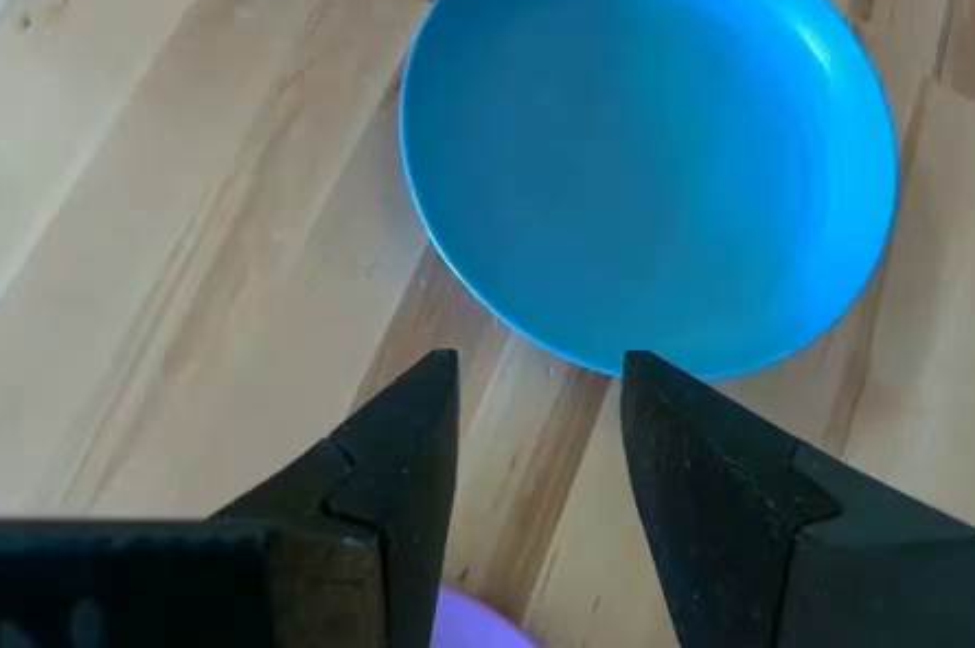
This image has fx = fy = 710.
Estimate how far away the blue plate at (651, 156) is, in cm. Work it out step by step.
Actual size ≈ 19.7 cm
Edges: (402, 144), (895, 144)
Size in the image = 895 - 402 = 493 px
Depth = focal length * actual size / size in the image = 710 * 19.7 / 493 = 28.4 cm
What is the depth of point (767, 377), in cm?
28.7
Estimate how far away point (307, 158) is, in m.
0.288
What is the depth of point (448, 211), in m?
0.270
